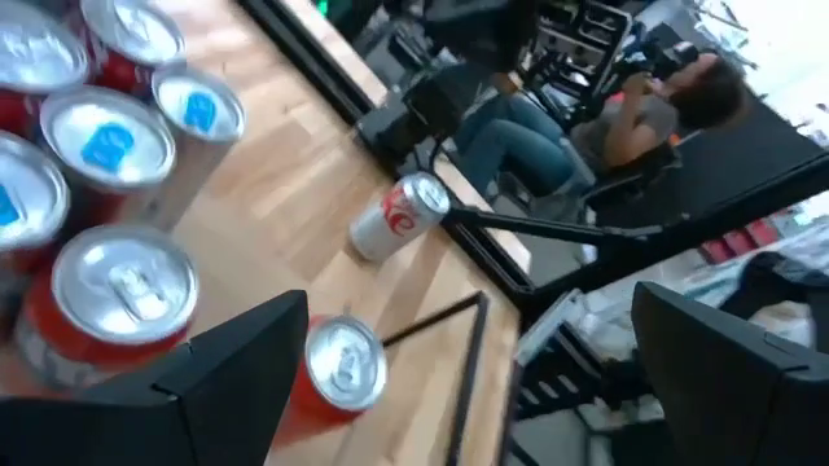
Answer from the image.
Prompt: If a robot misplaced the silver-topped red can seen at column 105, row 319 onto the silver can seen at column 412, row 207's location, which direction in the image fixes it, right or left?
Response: left

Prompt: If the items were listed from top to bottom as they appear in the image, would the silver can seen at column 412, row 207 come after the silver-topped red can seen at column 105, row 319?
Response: no

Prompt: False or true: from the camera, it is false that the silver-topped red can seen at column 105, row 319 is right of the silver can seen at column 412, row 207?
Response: true

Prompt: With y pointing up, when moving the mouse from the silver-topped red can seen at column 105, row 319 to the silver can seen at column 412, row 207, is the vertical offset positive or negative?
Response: positive

